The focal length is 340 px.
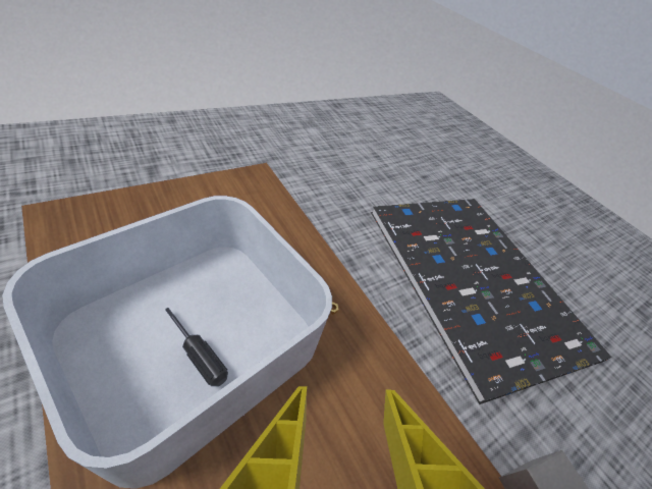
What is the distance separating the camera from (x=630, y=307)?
16.36 inches

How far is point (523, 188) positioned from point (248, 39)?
2.505 meters

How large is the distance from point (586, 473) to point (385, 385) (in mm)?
172

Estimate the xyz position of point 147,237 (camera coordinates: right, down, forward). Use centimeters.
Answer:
(-14.7, -0.5, 27.9)

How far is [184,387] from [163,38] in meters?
2.567

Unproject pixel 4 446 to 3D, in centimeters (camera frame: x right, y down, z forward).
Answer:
(-20.3, 12.8, 21.5)

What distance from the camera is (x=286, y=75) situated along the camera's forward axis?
214.9 centimetres

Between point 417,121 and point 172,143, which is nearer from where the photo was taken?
point 172,143

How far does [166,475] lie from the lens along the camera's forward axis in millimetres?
218

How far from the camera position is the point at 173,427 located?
0.179m

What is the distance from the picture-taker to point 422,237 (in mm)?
410

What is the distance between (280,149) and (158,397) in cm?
36.1

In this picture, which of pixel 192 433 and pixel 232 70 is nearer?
pixel 192 433

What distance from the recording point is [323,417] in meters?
0.261

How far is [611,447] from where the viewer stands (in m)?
0.291

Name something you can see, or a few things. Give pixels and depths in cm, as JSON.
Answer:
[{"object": "screwdriver", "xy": [202, 356], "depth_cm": 25.6}, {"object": "book", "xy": [486, 297], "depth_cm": 36.5}, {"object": "bin", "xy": [133, 347], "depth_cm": 26.5}]

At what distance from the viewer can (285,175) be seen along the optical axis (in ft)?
1.504

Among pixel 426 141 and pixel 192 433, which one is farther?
pixel 426 141
